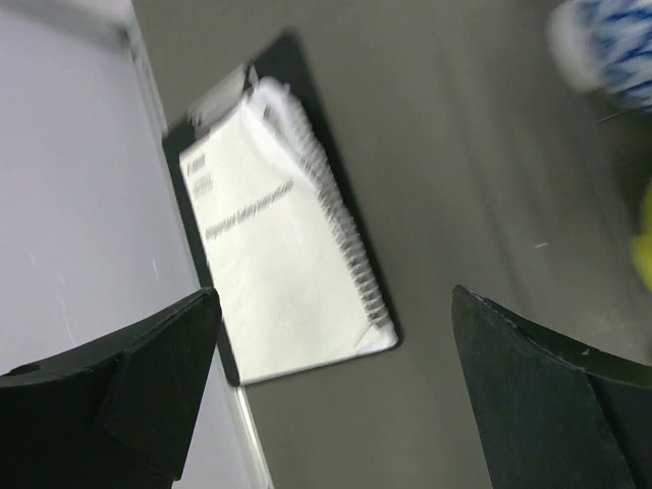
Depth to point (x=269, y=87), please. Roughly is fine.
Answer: About 36 cm.
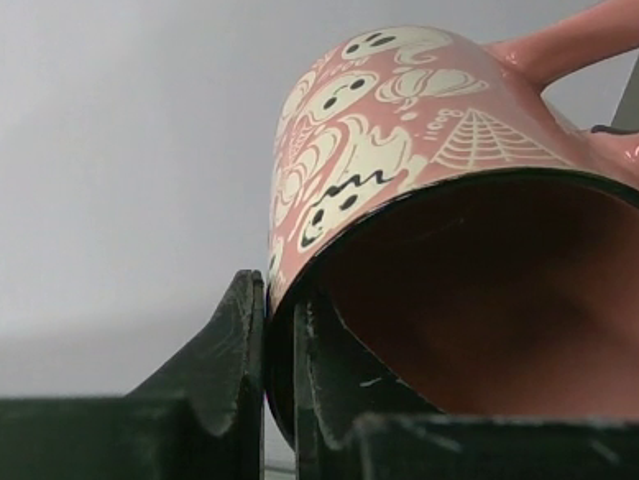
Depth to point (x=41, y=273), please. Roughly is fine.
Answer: About 68 cm.
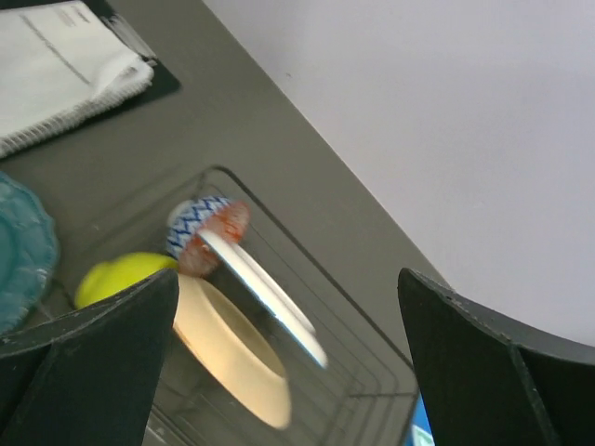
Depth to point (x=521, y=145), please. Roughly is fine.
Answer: About 59 cm.
